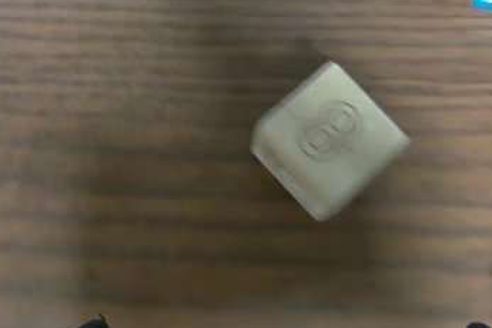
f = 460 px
the pale block near x=327, y=139 measured width = 3 centimeters
